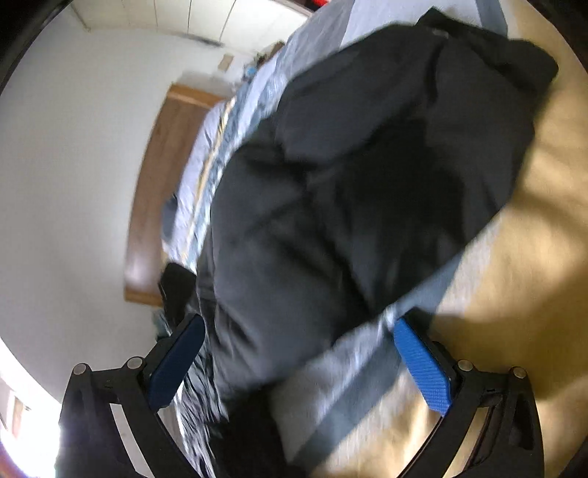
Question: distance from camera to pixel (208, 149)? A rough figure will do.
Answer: Roughly 114 cm.

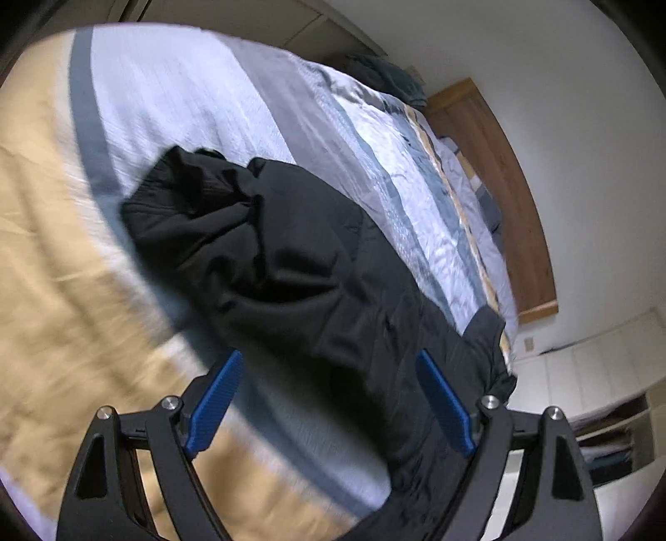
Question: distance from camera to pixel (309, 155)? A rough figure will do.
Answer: Roughly 25 cm.

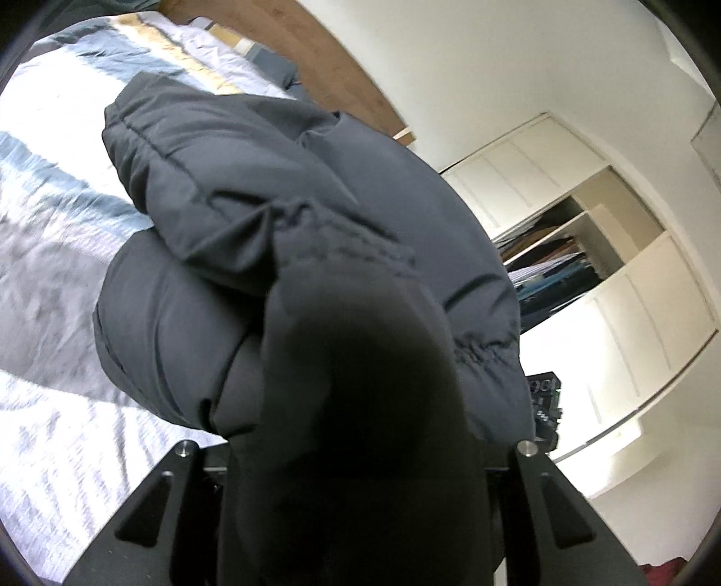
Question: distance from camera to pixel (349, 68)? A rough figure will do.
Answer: Roughly 114 cm.

